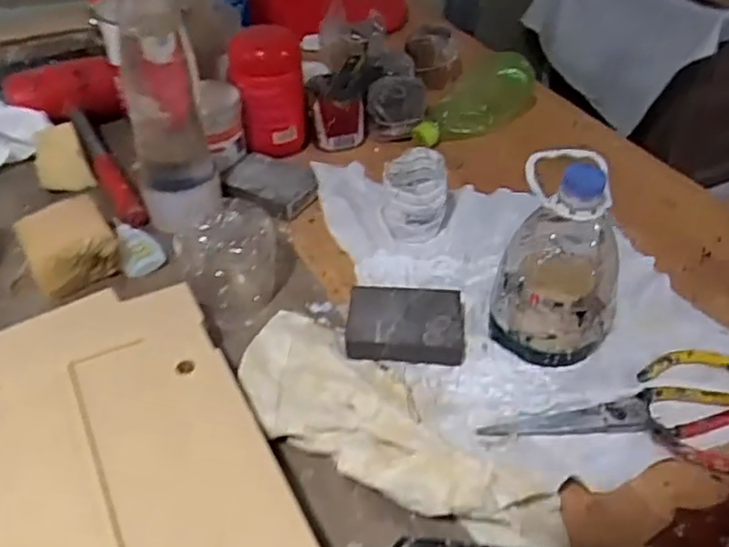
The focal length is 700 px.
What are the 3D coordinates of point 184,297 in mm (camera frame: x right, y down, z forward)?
(-155, 21, 603)

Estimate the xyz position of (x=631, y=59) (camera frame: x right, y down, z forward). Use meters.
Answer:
(0.473, -0.380, 1.241)

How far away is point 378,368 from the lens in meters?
0.58

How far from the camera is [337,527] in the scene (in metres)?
0.49

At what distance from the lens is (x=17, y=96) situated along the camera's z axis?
84.8 centimetres

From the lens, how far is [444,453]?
480mm

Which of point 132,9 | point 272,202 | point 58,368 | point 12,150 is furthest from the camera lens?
point 12,150

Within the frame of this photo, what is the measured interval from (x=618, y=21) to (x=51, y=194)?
978mm

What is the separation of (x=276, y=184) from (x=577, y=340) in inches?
14.01

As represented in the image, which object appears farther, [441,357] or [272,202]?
[272,202]

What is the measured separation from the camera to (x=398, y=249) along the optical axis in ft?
2.33

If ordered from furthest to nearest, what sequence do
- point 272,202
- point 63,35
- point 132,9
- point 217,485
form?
point 63,35, point 272,202, point 132,9, point 217,485

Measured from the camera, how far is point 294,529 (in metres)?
0.43

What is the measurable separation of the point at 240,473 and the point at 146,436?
8.0 centimetres

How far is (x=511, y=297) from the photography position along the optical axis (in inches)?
22.42

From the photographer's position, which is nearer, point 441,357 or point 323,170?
point 441,357

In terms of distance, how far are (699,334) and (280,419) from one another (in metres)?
0.38

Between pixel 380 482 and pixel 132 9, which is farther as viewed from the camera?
pixel 132 9

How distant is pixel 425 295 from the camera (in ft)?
2.02

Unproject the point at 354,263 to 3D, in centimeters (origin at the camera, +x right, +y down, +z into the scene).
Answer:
(-0.9, -0.9, 68.8)

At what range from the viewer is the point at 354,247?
70.4cm

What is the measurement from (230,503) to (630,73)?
1.10m

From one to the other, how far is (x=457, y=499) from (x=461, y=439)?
0.283 ft
